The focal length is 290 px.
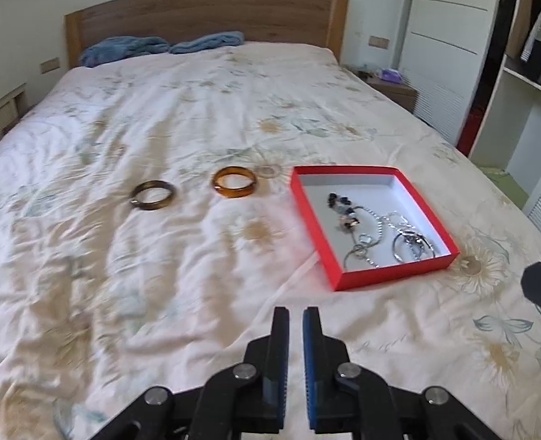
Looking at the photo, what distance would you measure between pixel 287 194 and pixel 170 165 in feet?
0.782

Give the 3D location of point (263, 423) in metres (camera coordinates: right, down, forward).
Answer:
(-0.003, 0.052, 0.060)

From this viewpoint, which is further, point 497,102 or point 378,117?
point 497,102

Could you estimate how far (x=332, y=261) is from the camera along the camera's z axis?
319 mm

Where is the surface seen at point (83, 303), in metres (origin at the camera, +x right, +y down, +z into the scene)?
(-0.233, 0.097, 0.287)

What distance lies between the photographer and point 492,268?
346mm

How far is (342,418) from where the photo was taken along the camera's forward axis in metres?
0.059

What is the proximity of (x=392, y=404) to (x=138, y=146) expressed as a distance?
59.3cm

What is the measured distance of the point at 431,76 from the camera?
149.8 centimetres

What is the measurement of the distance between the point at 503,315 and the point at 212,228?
44.0cm

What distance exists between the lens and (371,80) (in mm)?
1659

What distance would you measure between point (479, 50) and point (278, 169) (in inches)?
59.04

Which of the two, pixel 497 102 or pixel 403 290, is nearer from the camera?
pixel 403 290

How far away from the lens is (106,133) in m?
0.642

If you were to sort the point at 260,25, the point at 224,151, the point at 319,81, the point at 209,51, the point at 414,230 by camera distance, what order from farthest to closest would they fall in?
the point at 260,25
the point at 209,51
the point at 319,81
the point at 224,151
the point at 414,230

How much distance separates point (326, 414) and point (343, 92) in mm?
1092

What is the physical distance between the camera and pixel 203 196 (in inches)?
17.91

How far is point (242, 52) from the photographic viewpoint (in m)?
1.252

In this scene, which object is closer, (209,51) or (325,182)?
(325,182)

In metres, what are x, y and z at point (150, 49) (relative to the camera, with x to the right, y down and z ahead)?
(-0.666, -0.923, 1.250)

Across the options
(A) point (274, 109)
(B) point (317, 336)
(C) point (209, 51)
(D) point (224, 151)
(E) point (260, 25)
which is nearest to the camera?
(B) point (317, 336)

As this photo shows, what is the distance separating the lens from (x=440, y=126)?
4.995 feet

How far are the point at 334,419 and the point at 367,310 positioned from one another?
0.262 m
